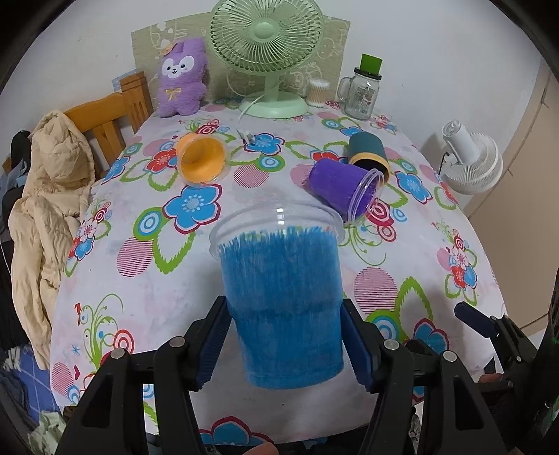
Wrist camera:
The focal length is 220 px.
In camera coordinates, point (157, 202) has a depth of 269 mm.
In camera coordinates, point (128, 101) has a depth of 387 mm.
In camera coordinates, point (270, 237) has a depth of 88 mm.
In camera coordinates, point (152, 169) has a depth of 309 mm.
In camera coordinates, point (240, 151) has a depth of 341 mm.
